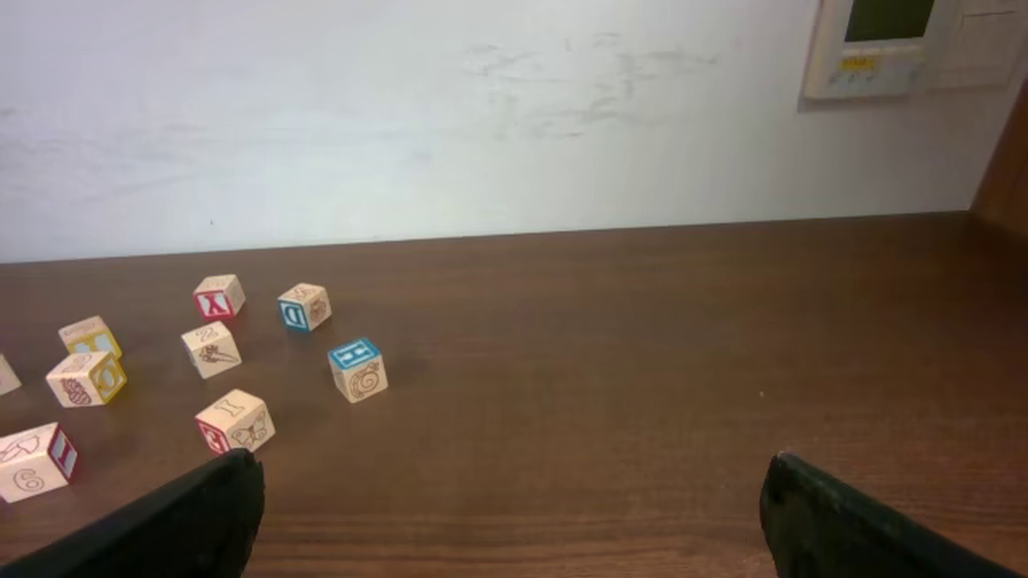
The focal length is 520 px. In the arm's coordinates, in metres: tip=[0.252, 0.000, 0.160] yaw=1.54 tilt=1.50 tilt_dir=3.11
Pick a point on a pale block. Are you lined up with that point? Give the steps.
Pale block: pixel (212, 347)
Where the gripper would land if lowered straight down: below the picture
Gap right in the picture ≈ -0.241 m
Gap up in the picture ≈ 0.264 m
Picture right, in the arm's axes = (cos(yaw), sin(yaw)) = (cos(1.54), sin(1.54)) = (0.031, 1.000)
Picture up, in the arm's axes = (-sin(yaw), cos(yaw)) = (-1.000, 0.031)
Move = gap right × picture right + gap up × picture up = -0.241 × (0.031, 1.000) + 0.264 × (-1.000, 0.031) = (-0.271, -0.233) m
Target = tip + move = (0.252, 0.000) + (-0.271, -0.233) = (-0.019, -0.233) m
Distance to move = √((-0.271)² + (-0.233)²) = 0.357 m
Lined up (within 0.02 m)? 0.357 ≥ 0.02, so no
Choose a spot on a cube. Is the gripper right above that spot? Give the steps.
Cube: pixel (37, 450)
Where the gripper would land if lowered straight down: below the picture
Gap right in the picture ≈ -0.290 m
Gap up in the picture ≈ 0.155 m
Picture right, in the arm's axes = (cos(yaw), sin(yaw)) = (cos(1.54), sin(1.54)) = (0.031, 1.000)
Picture up, in the arm's axes = (-sin(yaw), cos(yaw)) = (-1.000, 0.031)
Move = gap right × picture right + gap up × picture up = -0.290 × (0.031, 1.000) + 0.155 × (-1.000, 0.031) = (-0.164, -0.285) m
Target = tip + move = (0.252, 0.000) + (-0.164, -0.285) = (0.088, -0.285) m
Distance to move = √((-0.164)² + (-0.285)²) = 0.329 m
Lined up (within 0.02 m)? 0.329 ≥ 0.02, so no
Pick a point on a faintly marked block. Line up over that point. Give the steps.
Faintly marked block: pixel (355, 360)
Where the gripper would land if lowered straight down: below the picture
Gap right in the picture ≈ -0.118 m
Gap up in the picture ≈ 0.231 m
Picture right, in the arm's axes = (cos(yaw), sin(yaw)) = (cos(1.54), sin(1.54)) = (0.031, 1.000)
Picture up, in the arm's axes = (-sin(yaw), cos(yaw)) = (-1.000, 0.031)
Move = gap right × picture right + gap up × picture up = -0.118 × (0.031, 1.000) + 0.231 × (-1.000, 0.031) = (-0.235, -0.111) m
Target = tip + move = (0.252, 0.000) + (-0.235, -0.111) = (0.017, -0.111) m
Distance to move = √((-0.235)² + (-0.111)²) = 0.260 m
Already lined up (within 0.02 m)? 0.260 ≥ 0.02, so no
